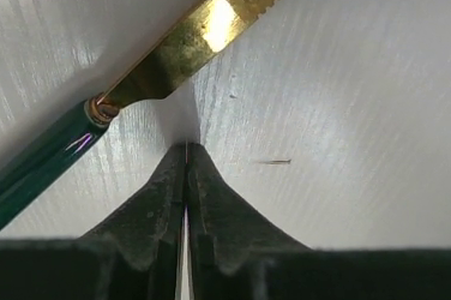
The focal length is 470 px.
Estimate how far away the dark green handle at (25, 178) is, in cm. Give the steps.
True size ≈ 1.3 cm
Opposite edges: (11, 162), (40, 194)
Size in the image = √((40 - 11)² + (194 - 162)²) = 43 px
Distance = focal length × true size / size in the image = 470 × 1.3 / 43 = 14.2 cm
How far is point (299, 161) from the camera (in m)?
0.162
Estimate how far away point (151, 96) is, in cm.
12.3
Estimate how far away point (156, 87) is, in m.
0.120
